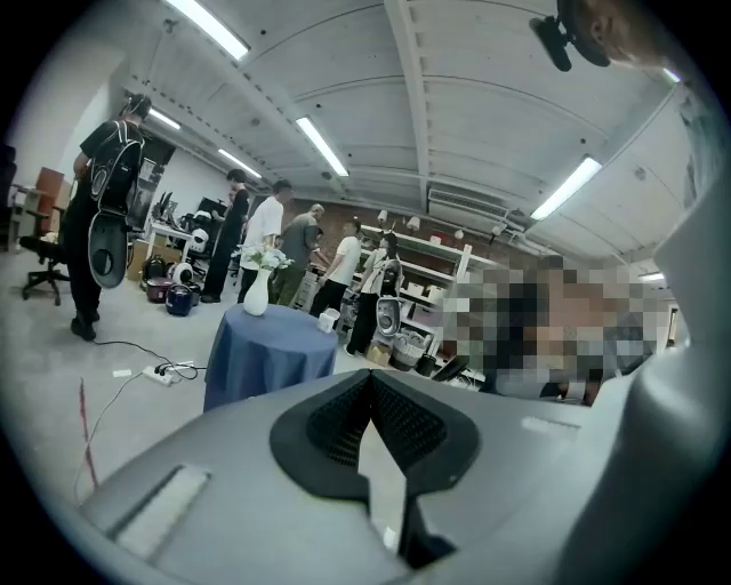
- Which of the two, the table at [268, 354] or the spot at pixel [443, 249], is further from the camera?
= spot at pixel [443, 249]
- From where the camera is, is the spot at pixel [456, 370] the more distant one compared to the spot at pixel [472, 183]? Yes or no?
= No
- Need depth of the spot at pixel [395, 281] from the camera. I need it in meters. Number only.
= 1.98
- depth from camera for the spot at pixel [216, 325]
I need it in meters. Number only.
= 1.42
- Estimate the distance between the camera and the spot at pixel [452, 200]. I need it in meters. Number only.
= 2.32
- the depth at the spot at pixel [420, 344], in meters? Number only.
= 2.17
